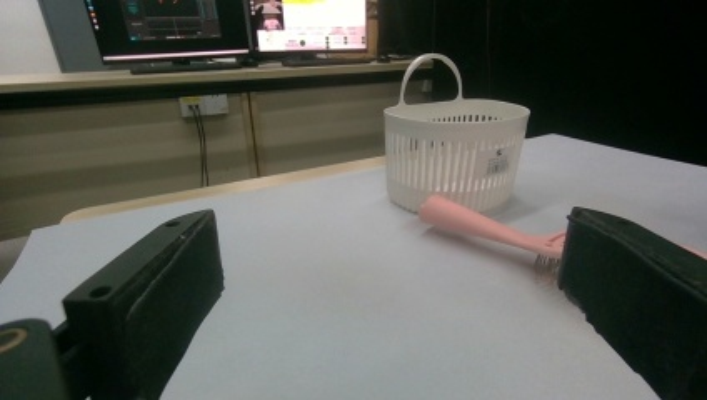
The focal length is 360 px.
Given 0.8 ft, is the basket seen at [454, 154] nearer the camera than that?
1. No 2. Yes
1.

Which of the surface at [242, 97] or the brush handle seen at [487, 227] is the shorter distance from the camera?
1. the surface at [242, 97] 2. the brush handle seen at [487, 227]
2.

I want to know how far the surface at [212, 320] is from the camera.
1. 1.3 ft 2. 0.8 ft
2.

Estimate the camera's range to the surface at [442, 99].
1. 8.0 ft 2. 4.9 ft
2.

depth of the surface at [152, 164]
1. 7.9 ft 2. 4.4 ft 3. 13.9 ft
2.

